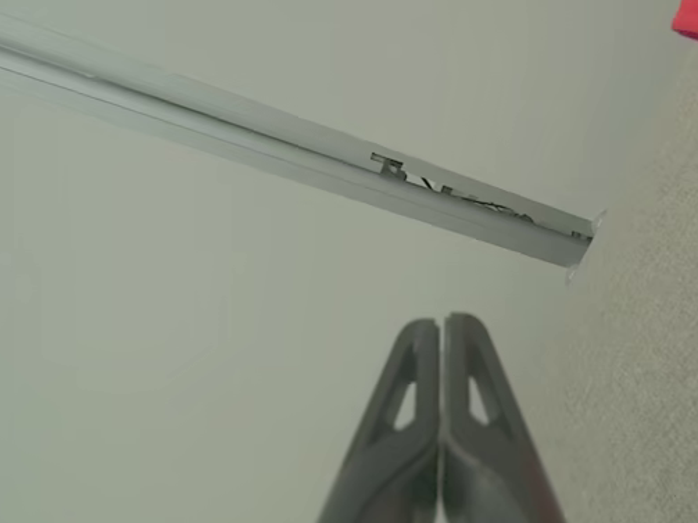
The distance between the camera and the surface at column 397, row 304 comes out to eight hundred twenty-eight millimetres.
The direct distance between the surface at column 397, row 304 and the surface at column 591, row 176 works out to two hundred seventy-two millimetres.
From where the picture was taken, the surface at column 643, row 218 is about three hundred sixty-four millimetres away.
Going straight from the surface at column 643, row 218 to the surface at column 88, row 461 covers eight hundred fifty-seven millimetres.
The distance between the camera and the surface at column 214, row 271 comes out to eight hundred thirty-eight millimetres.
